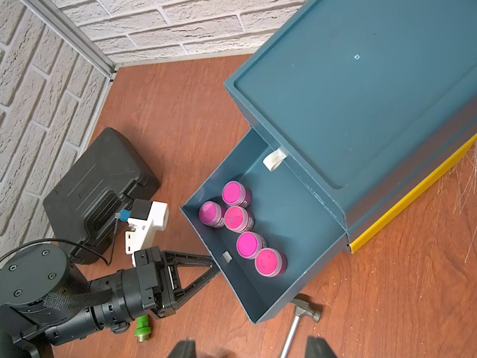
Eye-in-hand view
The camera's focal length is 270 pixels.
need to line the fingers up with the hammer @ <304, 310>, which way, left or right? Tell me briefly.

For the hammer @ <304, 310>, it's right.

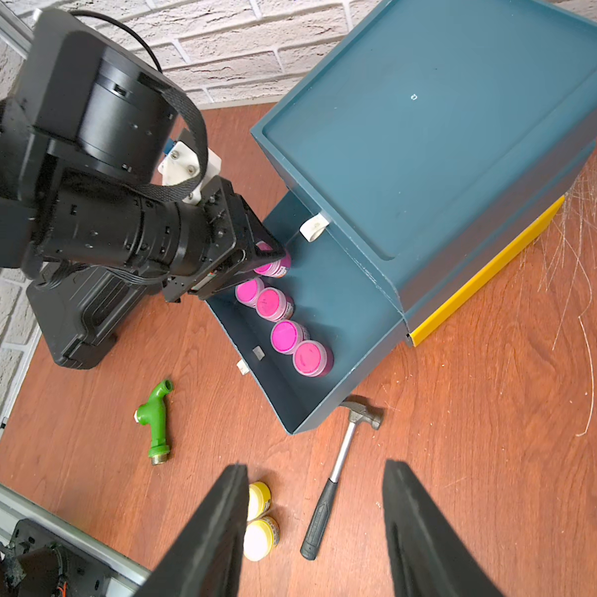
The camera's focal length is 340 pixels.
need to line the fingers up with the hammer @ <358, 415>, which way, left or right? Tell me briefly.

For the hammer @ <358, 415>, it's right.

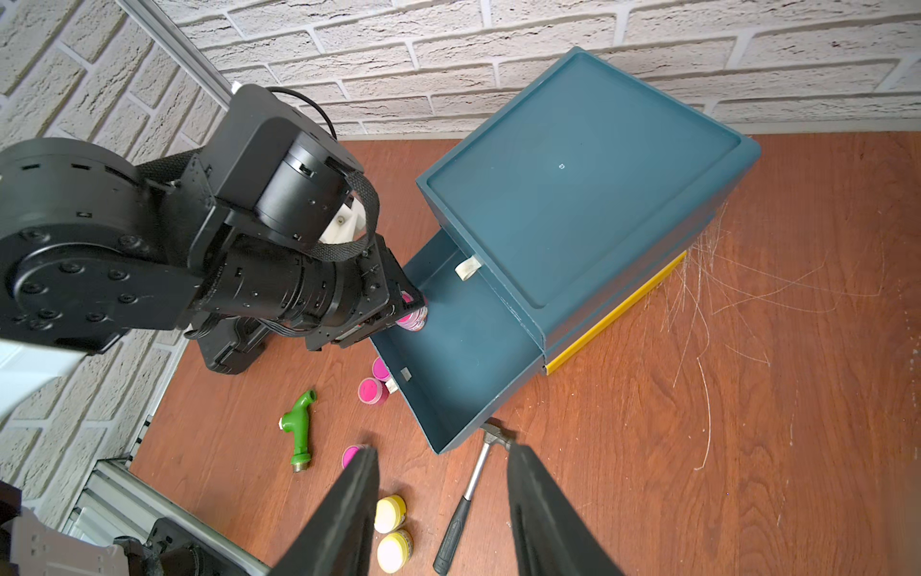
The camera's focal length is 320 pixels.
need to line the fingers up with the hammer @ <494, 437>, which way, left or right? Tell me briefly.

For the hammer @ <494, 437>, it's right.

